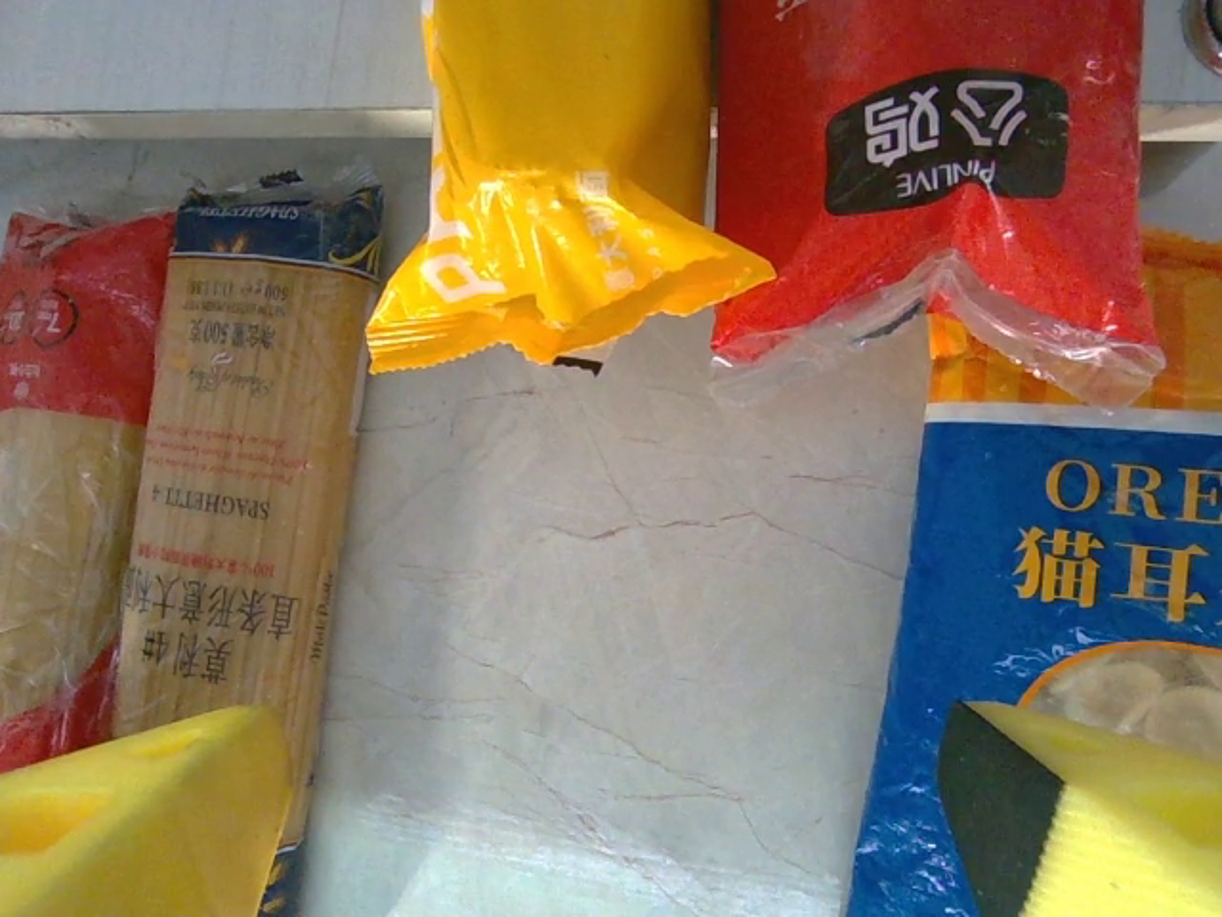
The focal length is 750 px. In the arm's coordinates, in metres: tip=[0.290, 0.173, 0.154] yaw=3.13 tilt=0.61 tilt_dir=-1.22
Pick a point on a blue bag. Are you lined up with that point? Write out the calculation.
Blue bag: at (1070, 574)
Spot straight below the gripper: (722, 622)
Offset right in the image ≈ 0.081 m
Offset up in the image ≈ 0.017 m
Image right, in the arm's axes = (cos(yaw), sin(yaw)) = (cos(3.13), sin(3.13)) = (-1.000, 0.012)
Image up, in the arm's axes = (-sin(yaw), cos(yaw)) = (-0.012, -1.000)
Move = offset right · image right + offset up · image up = 0.081 · (-1.000, 0.012) + 0.017 · (-0.012, -1.000) = (-0.081, -0.016) m
New position = tip + move = (0.290, 0.173) + (-0.081, -0.016) = (0.209, 0.157) m
Distance to move = √((-0.081)² + (-0.016)²) = 0.083 m
Lined up (within 0.02 m)? 0.083 ≥ 0.02, so no
